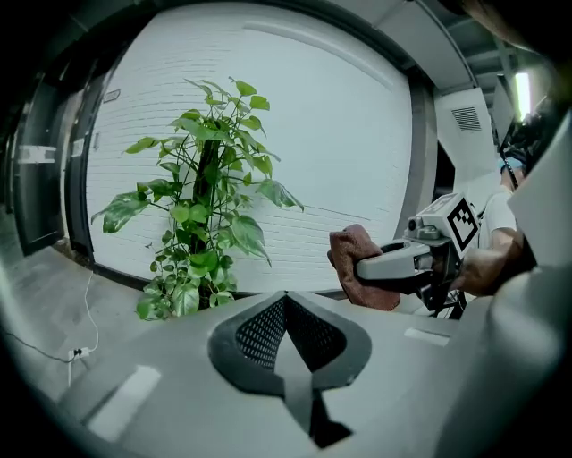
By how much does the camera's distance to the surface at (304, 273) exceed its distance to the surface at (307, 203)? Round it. 18 cm
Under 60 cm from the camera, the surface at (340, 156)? No
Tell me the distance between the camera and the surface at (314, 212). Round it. 110 cm
